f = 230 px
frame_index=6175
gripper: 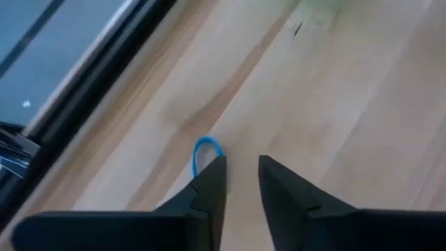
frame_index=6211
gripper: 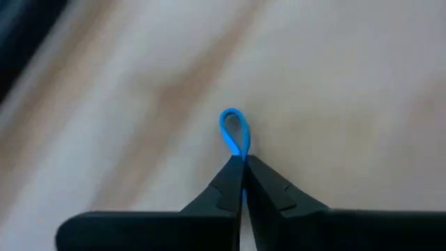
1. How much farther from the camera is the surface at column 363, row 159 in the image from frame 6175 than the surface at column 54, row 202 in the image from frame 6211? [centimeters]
3.8 cm.
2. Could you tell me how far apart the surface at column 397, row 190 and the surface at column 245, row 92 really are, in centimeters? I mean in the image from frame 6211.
8.5 cm.
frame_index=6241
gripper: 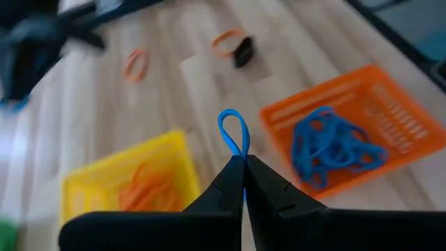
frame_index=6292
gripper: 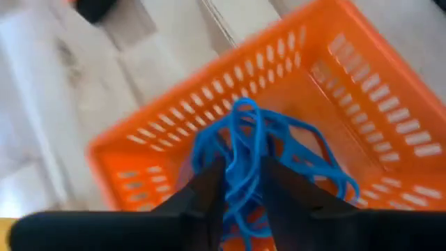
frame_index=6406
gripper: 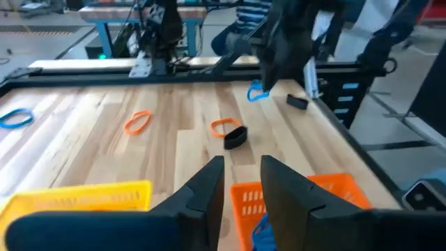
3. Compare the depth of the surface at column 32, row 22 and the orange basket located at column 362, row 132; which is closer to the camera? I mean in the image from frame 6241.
The surface at column 32, row 22.
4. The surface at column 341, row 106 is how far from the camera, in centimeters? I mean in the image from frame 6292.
14.6 cm.
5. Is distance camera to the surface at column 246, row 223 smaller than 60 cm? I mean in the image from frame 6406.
Yes.
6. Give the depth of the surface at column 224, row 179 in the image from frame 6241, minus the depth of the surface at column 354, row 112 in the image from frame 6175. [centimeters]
-8.8 cm.
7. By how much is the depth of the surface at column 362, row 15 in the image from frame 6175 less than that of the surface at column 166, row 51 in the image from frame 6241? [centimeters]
24.2 cm.
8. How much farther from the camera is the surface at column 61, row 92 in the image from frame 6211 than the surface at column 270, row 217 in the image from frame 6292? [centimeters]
3.7 cm.
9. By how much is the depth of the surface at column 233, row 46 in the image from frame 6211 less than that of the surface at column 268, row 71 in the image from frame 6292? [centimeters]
2.3 cm.
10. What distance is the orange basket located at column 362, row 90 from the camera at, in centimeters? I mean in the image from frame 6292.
12.5 cm.
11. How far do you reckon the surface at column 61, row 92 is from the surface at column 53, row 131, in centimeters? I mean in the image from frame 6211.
2.2 cm.
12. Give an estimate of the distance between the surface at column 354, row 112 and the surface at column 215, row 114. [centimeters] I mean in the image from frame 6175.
10.3 cm.
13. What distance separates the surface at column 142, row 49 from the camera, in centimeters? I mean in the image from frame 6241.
43.4 cm.
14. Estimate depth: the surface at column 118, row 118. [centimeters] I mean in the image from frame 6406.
46.5 cm.
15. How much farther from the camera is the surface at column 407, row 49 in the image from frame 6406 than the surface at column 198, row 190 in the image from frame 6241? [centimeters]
317.6 cm.
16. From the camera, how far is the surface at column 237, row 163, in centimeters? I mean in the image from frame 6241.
9.4 cm.
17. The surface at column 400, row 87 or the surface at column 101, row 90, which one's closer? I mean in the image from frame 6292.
The surface at column 400, row 87.
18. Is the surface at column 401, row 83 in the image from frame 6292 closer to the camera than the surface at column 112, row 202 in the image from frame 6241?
Yes.
